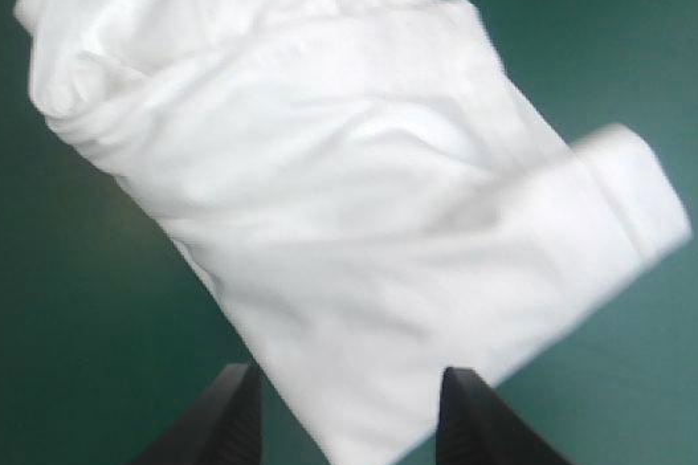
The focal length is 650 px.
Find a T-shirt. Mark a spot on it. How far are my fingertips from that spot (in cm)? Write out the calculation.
Where the fingertips would meet: at (348, 413), depth ≈ 12.2 cm
T-shirt: at (343, 207), depth ≈ 28.5 cm
Forward = object depth - fingertip depth = 28.5 - 12.2 = 16.3 cm
Right of the fingertips ≈ 0.0 cm
Down from the fingertips ≈ -4.7 cm
Distance = √(forward² + right² + down²) = √(16.3² + 0.0² + (-4.7)²) = 17.0 cm
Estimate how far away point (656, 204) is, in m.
0.270
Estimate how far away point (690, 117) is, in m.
0.274
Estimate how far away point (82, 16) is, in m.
0.310
